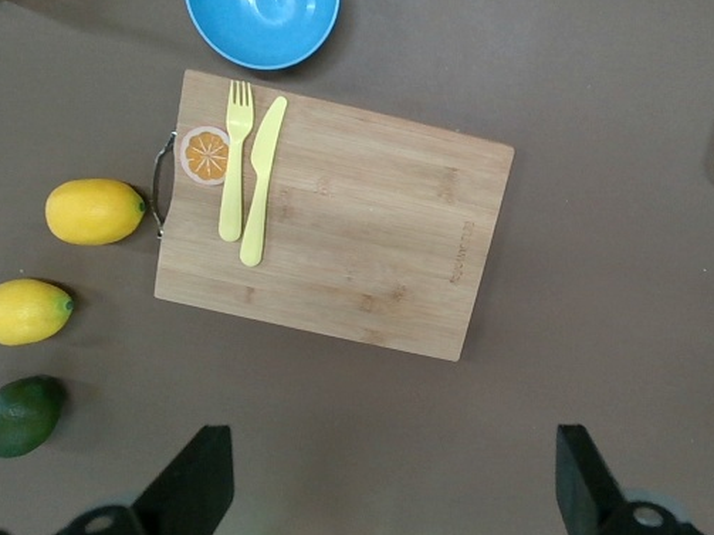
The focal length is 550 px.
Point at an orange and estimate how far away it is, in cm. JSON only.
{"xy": [203, 145], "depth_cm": 53.8}
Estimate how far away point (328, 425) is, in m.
0.620
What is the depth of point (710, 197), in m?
0.580
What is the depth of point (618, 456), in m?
0.641
